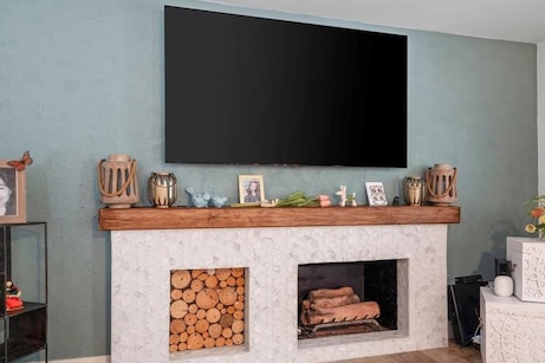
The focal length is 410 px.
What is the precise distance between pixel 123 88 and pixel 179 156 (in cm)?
55

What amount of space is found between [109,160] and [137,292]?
0.80 metres

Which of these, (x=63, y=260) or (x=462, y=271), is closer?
(x=63, y=260)

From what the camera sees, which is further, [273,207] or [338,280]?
[338,280]

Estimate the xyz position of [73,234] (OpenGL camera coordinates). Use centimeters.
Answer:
(-122, -33, -254)

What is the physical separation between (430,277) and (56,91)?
2.80 metres

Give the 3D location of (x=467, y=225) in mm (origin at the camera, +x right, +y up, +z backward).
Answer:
(1604, -360, -3330)

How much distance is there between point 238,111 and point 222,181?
19.1 inches

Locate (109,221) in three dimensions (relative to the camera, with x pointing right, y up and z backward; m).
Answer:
(-0.93, -0.23, -2.36)

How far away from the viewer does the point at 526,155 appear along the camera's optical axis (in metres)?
3.49

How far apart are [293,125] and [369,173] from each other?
0.70 meters

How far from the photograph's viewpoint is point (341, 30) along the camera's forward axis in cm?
298

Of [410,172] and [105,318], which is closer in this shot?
[105,318]

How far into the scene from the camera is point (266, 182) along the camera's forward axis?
9.46 feet

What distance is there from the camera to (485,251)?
3.36 m

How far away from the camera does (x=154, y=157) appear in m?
2.68

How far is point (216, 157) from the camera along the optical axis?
2747 millimetres

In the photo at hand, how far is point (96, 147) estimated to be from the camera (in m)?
2.59

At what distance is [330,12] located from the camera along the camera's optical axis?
294cm

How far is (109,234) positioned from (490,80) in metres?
3.17

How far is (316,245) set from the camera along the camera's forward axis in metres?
2.75
